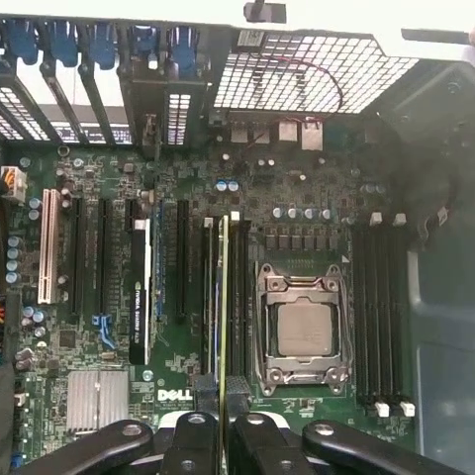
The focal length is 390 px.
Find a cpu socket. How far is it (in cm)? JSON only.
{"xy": [301, 335], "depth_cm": 30.5}
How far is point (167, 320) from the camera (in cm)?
30.6
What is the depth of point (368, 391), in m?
0.307
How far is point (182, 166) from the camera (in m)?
0.319
